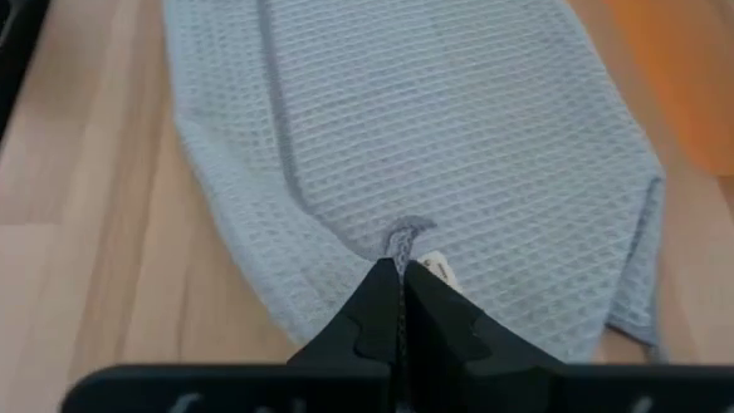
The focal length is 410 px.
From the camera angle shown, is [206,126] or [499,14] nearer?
[206,126]

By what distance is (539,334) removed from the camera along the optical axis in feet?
0.62

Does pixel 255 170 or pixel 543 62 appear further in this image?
pixel 543 62

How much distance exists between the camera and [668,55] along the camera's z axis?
0.877 feet

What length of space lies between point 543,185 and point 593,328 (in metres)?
0.08

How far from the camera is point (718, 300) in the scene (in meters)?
0.21

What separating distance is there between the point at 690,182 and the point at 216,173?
0.880ft

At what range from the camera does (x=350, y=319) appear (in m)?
0.07

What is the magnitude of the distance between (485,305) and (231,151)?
153mm

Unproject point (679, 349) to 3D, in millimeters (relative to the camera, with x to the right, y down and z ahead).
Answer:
(156, 72, 200)

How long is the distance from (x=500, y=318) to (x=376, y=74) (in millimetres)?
158

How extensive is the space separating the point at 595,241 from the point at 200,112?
22.4 cm

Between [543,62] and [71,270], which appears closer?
[71,270]

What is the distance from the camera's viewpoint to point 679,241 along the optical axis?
0.728 ft

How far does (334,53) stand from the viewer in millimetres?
257

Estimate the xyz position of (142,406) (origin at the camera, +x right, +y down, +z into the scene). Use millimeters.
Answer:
(-20, 18, 36)

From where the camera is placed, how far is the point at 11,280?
210mm

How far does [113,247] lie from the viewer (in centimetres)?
21.7

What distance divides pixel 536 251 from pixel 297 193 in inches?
4.97

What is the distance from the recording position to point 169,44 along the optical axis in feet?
0.82

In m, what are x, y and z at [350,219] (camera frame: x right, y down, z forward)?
(-0.009, 0.007, 0.209)
